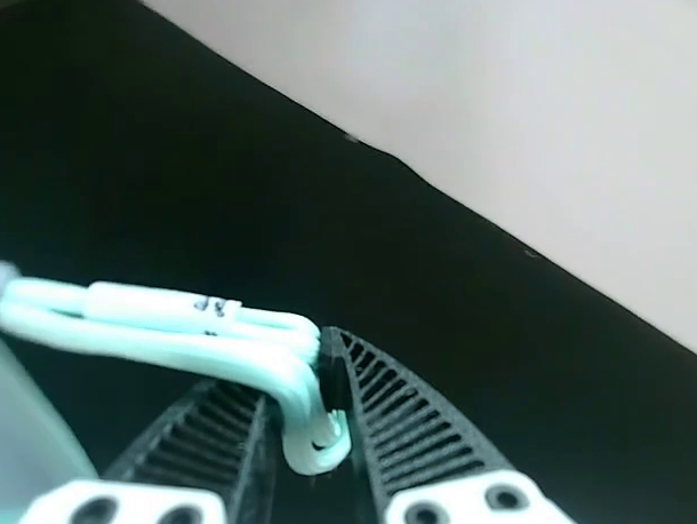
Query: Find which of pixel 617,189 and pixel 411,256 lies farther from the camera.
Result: pixel 411,256
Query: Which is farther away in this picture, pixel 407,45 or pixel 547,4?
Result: pixel 407,45
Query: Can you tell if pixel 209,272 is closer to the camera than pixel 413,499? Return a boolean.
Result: false
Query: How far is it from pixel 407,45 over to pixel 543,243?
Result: 19.2 centimetres
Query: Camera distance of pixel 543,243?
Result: 43.0 centimetres
